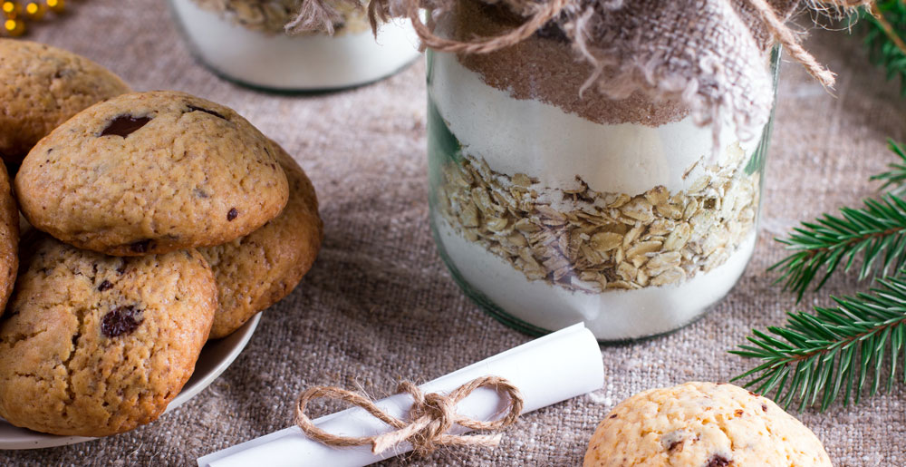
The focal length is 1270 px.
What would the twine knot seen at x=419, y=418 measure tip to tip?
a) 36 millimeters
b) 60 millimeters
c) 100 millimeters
b
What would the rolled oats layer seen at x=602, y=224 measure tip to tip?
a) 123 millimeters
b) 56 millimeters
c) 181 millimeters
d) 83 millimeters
d
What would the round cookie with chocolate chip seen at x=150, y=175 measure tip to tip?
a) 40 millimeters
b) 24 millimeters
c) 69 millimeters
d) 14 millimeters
c
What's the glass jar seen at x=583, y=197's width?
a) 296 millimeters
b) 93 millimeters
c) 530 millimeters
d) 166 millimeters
b
